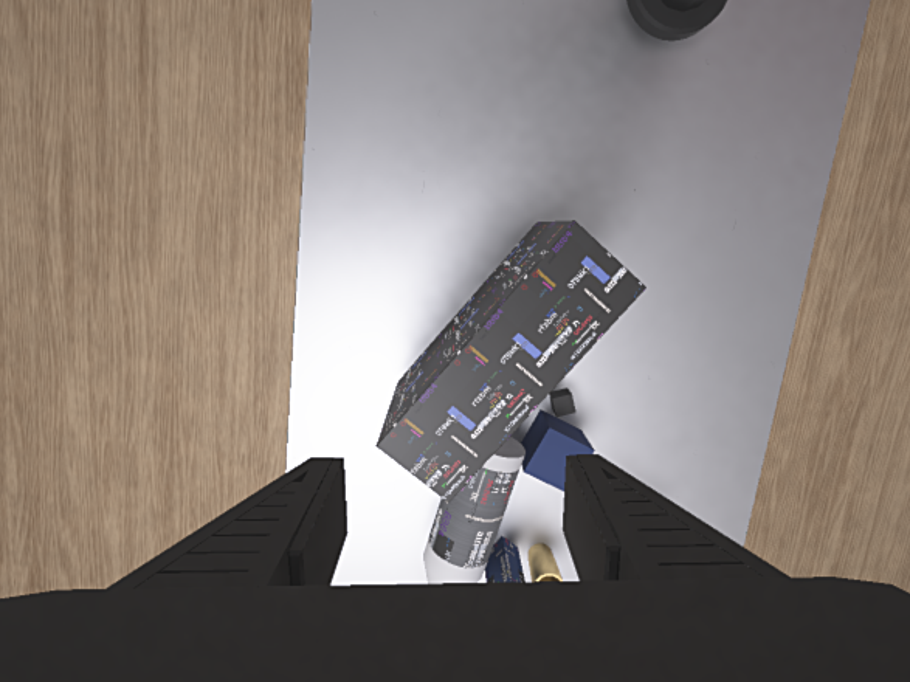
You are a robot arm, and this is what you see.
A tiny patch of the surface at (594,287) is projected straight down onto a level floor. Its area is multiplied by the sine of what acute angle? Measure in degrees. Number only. 90
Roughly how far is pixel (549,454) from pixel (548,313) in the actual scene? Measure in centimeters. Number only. 19
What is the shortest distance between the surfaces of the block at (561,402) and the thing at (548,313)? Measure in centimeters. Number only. 6
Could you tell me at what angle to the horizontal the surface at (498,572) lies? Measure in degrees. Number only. 90
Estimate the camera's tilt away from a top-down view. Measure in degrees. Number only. 13
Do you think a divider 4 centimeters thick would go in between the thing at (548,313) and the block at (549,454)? Yep
